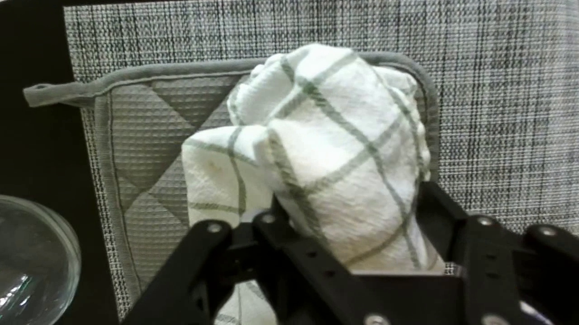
Which of the checked cloth at pixel column 344, row 158 and the grey pot holder at pixel column 140, row 121 is at the front, depth-wise? -> The checked cloth.
Give me the depth of point column 332, row 101. Use mm. -> About 141 mm.
What's the length of the vector from the woven placemat at pixel column 502, row 118 to point column 408, row 228? Use mm. -> About 115 mm.
Estimate, in the real 3D scene, the distance from the checked cloth at pixel column 344, row 158 to the grey pot holder at pixel column 140, row 121. Use mm. -> About 132 mm.
Pick the nearer of point column 530, row 60 and point column 408, row 228. -> Point column 408, row 228.
Give me the direct distance from point column 489, row 130 to point column 332, row 101. Use mm. -> About 125 mm.
For this image, determine the depth of point column 87, row 99. Use mm. -> About 200 mm.
How far away does the woven placemat at pixel column 502, row 118 sit from the point where this was shot? Use mm. -> About 205 mm.
